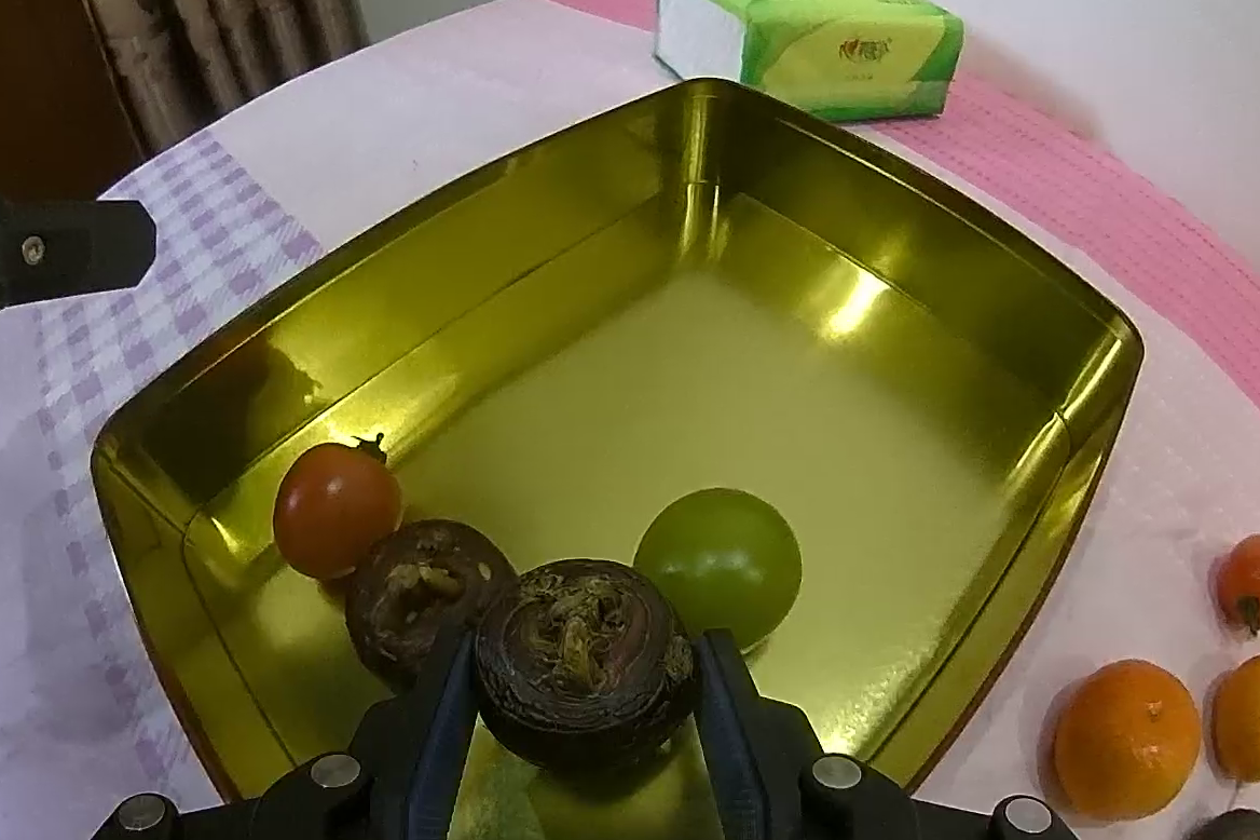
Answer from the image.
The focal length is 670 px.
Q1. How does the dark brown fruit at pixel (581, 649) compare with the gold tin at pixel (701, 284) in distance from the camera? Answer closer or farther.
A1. closer

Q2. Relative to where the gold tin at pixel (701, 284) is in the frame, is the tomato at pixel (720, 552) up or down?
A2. down

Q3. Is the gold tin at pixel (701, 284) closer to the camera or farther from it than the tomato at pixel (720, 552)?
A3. farther

